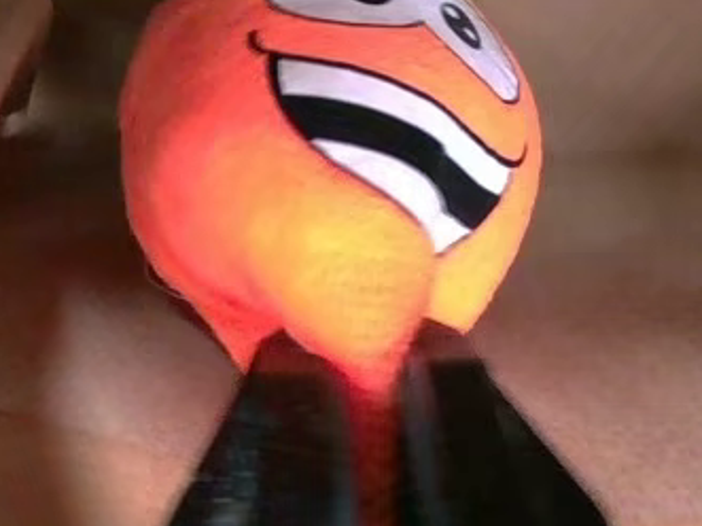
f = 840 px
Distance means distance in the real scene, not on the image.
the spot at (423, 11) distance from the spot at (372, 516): 0.07 m
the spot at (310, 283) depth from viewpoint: 0.08 m
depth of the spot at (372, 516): 0.08 m
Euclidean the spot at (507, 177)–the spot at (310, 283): 0.04 m
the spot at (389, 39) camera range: 0.11 m
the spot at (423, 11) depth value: 0.12 m
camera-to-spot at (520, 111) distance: 0.12 m
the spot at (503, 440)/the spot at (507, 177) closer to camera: The spot at (503, 440)
